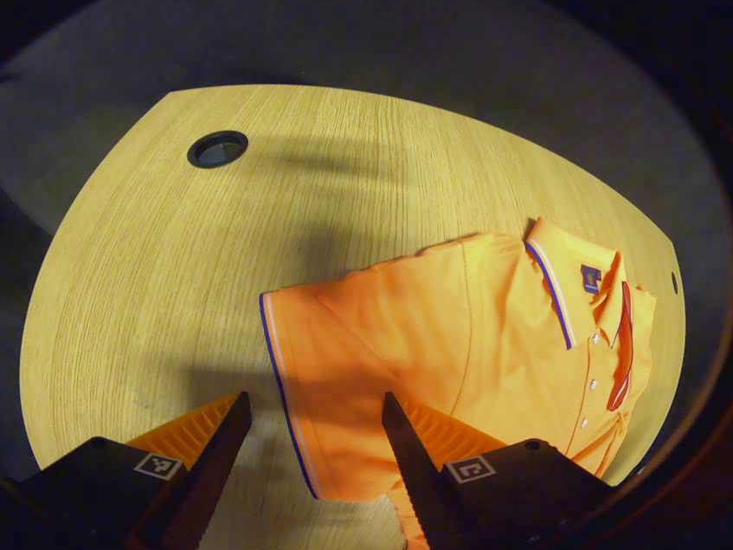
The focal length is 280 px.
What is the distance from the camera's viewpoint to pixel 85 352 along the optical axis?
0.11m

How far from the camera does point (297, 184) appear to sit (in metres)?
0.19

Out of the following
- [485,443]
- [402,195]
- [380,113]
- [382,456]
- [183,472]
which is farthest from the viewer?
[380,113]

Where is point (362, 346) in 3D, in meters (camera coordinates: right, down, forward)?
(-0.002, 0.046, 0.154)

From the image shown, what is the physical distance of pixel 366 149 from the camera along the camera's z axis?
220 mm

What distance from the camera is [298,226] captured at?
177 millimetres

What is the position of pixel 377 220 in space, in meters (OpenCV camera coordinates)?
(0.009, -0.043, 0.190)

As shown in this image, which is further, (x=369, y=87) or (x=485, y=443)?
(x=369, y=87)

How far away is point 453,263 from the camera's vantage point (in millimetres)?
178

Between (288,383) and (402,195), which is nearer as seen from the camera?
(288,383)

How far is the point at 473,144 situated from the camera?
260 millimetres

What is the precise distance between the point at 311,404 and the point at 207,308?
0.09 meters

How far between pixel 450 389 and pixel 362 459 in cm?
7.1

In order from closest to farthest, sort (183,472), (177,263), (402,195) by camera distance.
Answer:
(183,472) → (177,263) → (402,195)

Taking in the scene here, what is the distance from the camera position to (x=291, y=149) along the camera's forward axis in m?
0.20

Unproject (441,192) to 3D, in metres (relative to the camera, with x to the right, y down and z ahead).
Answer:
(0.064, -0.076, 0.215)

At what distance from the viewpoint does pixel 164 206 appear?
0.16 meters

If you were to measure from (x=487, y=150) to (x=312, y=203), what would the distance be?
0.22m

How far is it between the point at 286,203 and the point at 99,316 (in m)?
0.17

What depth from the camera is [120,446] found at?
0.05 m

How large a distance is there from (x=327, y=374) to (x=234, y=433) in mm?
63

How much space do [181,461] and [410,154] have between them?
278 millimetres

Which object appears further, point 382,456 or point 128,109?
point 128,109
